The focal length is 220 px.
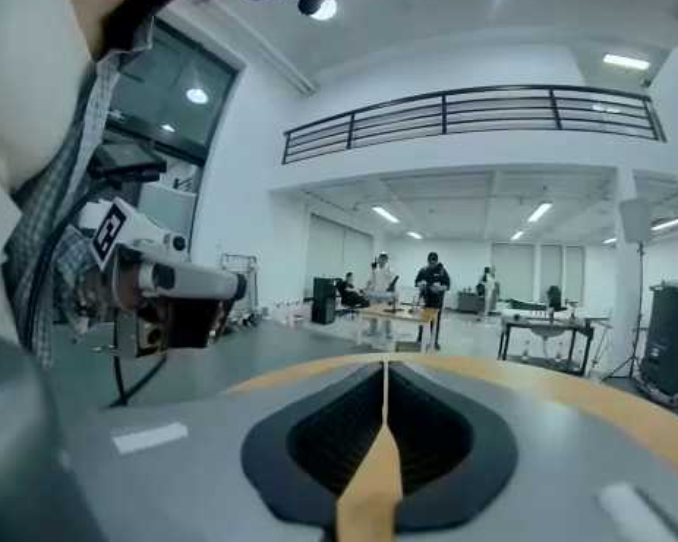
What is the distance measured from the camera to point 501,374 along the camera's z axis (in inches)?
19.23

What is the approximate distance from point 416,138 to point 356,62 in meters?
2.15

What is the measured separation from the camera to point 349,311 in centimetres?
555.9

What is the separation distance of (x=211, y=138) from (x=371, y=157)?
99.74 inches

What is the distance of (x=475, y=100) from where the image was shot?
1.93 meters

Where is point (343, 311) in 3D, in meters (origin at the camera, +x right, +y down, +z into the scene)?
(0.093, 0.997, 5.489)

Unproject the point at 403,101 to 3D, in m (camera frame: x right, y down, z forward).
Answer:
(0.777, -2.316, 2.444)

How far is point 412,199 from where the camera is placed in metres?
3.72

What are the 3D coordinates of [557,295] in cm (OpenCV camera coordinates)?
(499.6, 66.6, 358.7)

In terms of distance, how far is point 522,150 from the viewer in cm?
157.3

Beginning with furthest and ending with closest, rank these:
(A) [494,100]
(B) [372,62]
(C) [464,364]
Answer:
(B) [372,62] → (A) [494,100] → (C) [464,364]

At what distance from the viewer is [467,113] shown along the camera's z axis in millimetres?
2011

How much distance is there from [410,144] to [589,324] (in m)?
2.79

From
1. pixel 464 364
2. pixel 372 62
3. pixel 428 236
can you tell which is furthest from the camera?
pixel 428 236

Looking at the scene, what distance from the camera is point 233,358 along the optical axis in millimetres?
2192

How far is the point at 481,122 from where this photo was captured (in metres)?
1.93

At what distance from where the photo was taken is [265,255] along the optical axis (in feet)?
12.65

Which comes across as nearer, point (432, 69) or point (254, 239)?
point (432, 69)

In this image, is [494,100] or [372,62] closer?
[494,100]

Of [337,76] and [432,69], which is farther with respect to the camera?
[337,76]

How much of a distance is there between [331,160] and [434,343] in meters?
3.07

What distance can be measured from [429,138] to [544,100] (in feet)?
5.12

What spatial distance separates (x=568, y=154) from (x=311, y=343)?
146.77 inches
